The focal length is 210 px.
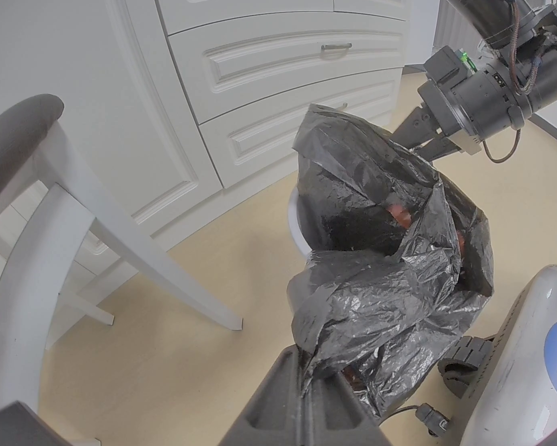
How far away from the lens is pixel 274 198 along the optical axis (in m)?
0.614

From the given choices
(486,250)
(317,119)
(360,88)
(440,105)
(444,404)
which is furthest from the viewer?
(360,88)

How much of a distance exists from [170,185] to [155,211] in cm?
7.3

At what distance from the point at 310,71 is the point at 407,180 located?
0.479 meters

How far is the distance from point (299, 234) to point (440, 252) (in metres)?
0.133

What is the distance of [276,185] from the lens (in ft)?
2.134

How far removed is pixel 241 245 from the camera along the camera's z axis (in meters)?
0.527

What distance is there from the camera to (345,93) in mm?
577

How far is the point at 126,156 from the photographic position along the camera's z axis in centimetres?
35.4

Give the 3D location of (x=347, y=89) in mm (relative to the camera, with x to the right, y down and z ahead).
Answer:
(203, -419, 569)

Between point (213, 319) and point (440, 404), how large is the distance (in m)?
0.439

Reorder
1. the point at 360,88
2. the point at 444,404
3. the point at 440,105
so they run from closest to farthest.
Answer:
the point at 440,105
the point at 444,404
the point at 360,88

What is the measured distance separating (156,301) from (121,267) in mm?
137

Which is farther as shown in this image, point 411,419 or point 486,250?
point 411,419

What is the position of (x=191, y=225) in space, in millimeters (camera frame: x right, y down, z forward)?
(-239, 5, 557)

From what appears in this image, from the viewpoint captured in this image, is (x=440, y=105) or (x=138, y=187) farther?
(x=138, y=187)

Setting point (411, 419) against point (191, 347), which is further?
point (191, 347)

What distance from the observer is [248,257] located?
50.2cm

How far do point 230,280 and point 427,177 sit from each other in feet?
1.438

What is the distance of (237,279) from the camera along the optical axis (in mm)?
467

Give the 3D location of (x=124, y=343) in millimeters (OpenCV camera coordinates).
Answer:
(-386, 281, 402)

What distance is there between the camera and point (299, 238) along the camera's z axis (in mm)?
209

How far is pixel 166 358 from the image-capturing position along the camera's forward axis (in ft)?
1.214
